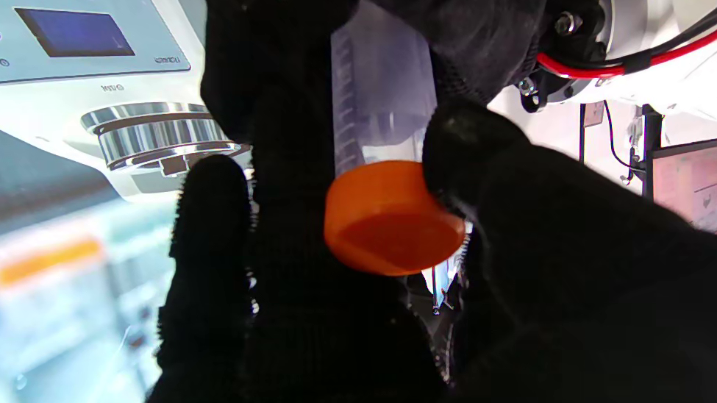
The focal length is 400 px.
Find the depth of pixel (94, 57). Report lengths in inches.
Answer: 24.1 in
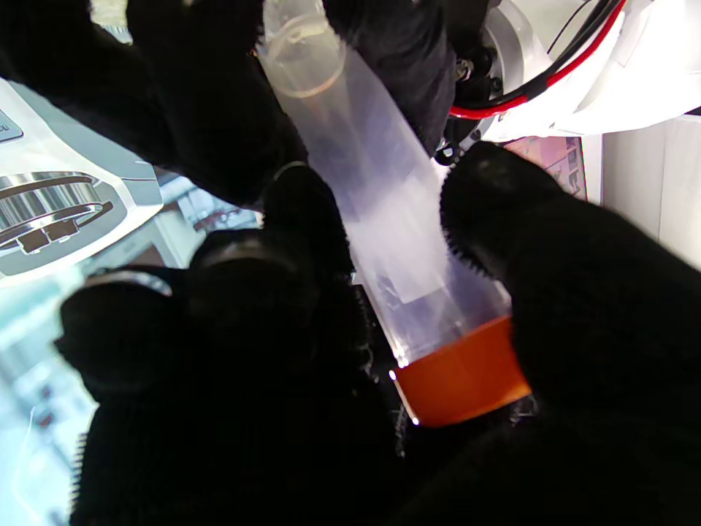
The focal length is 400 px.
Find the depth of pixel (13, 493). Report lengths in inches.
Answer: 20.4 in
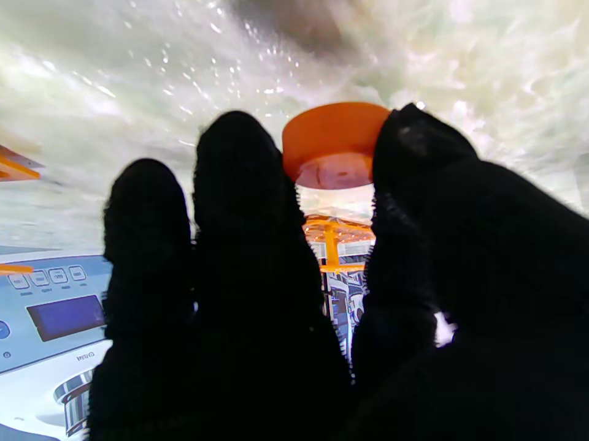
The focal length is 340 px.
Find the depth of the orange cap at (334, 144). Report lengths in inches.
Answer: 3.5 in
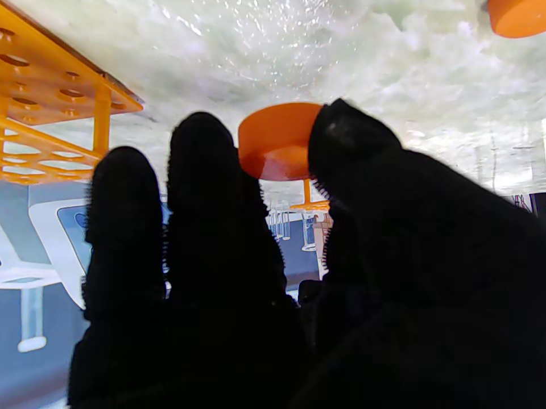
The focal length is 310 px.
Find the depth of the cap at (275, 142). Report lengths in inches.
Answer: 3.8 in
